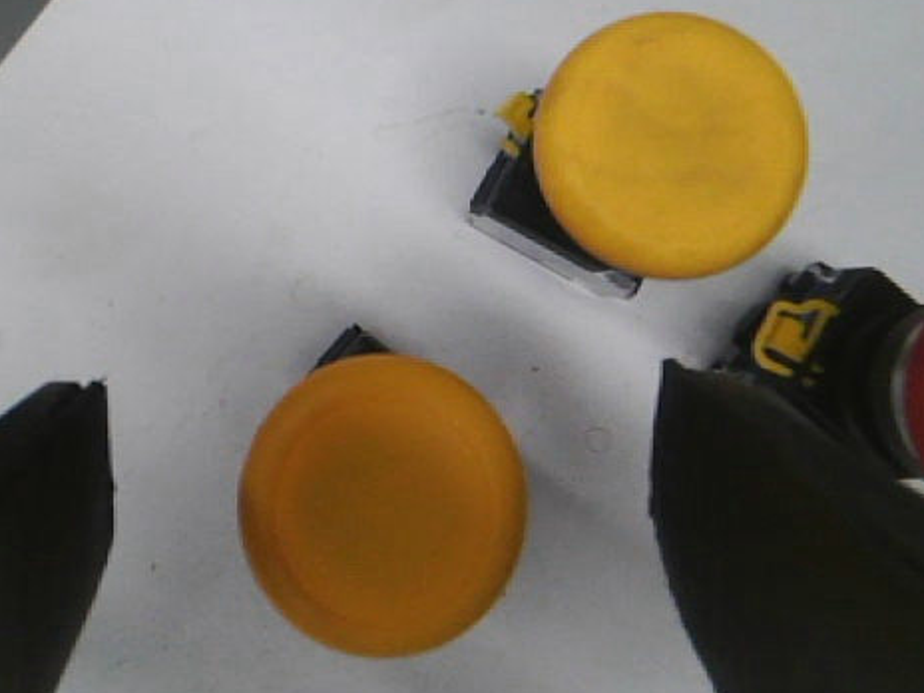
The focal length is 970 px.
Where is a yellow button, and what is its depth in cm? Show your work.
Position in the image: (668, 130)
Opposite edges: (534, 146), (805, 146)
Apparent span = 805 - 534 = 271 px
Physical span ≈ 3.8 cm
Distance = focal length * physical span / apparent span = 970 * 3.8 / 271 = 13.6 cm
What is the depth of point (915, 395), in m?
0.136
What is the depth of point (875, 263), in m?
0.214
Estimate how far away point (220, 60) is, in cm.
21.5
